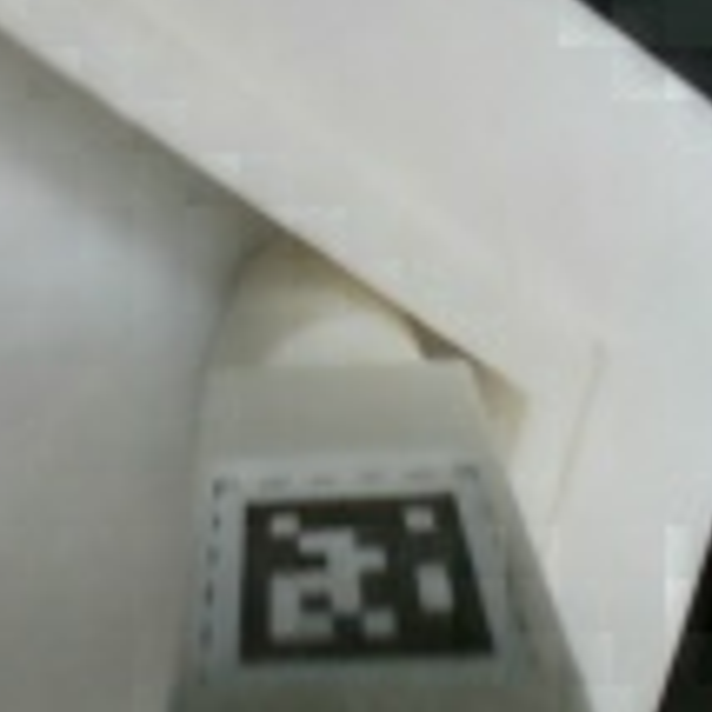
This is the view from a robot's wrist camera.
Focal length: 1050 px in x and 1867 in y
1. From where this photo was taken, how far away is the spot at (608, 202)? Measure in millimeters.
about 128 mm
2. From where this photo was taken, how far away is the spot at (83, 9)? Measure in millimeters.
about 115 mm
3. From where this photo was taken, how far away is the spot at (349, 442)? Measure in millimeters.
about 97 mm
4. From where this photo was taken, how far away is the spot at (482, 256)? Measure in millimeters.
about 127 mm
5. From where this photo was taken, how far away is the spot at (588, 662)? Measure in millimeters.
about 139 mm
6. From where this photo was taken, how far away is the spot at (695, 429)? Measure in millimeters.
about 135 mm
